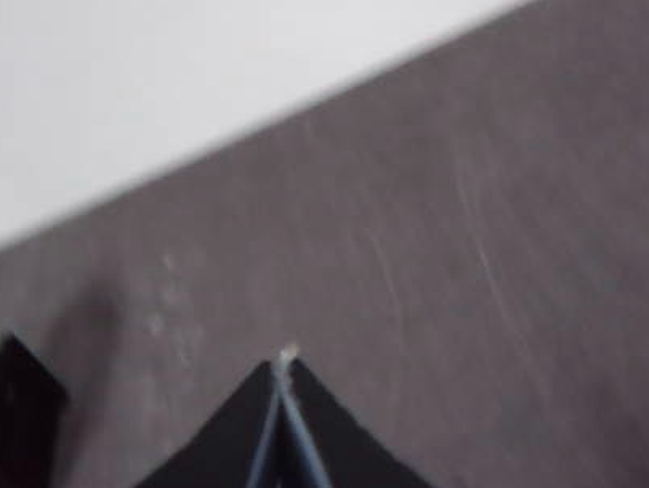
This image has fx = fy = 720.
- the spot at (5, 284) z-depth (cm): 75.5
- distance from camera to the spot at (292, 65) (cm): 78.1
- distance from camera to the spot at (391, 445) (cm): 43.9
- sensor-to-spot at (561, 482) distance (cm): 38.7
